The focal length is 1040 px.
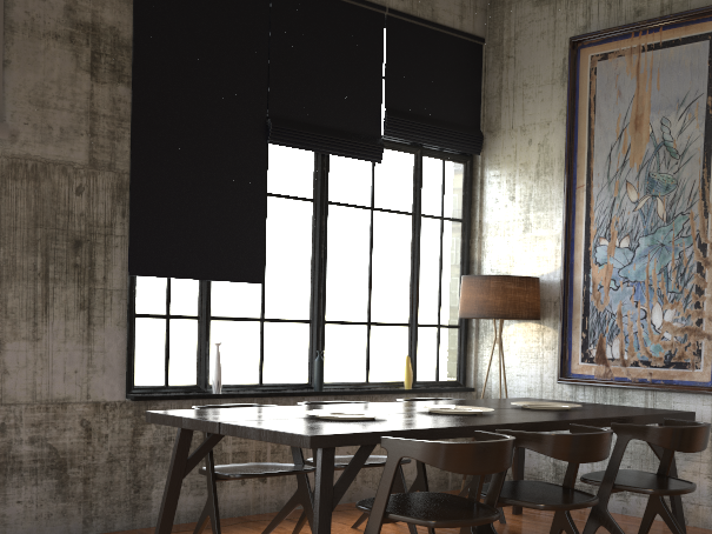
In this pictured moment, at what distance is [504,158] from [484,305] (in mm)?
1698

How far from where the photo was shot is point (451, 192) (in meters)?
10.2

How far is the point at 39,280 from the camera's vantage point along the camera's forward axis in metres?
7.29

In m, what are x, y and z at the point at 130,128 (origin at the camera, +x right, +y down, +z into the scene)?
(-1.64, -1.00, 7.80)

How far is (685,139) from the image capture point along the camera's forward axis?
28.3ft

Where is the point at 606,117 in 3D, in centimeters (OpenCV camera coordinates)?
(219, -130, 922)

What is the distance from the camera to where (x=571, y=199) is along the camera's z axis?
9516mm

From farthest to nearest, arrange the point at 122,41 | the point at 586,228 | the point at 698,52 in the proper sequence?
the point at 586,228
the point at 698,52
the point at 122,41

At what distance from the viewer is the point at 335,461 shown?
7388 mm

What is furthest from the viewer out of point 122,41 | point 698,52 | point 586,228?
point 586,228

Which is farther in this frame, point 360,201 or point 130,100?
point 360,201

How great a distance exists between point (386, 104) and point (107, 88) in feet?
9.07

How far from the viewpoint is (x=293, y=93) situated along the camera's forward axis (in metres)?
8.83

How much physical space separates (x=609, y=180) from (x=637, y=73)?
3.02 ft

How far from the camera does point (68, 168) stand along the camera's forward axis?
24.5 ft

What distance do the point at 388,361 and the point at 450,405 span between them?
78.4 inches

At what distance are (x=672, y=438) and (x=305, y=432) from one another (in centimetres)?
251

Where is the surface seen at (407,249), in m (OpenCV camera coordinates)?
(0.48, -0.15, 9.78)

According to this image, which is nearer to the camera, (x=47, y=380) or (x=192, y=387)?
(x=47, y=380)

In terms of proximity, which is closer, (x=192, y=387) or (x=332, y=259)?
(x=192, y=387)

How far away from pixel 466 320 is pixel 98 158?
13.6ft

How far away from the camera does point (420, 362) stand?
9.87 m

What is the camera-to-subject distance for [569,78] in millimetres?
9486
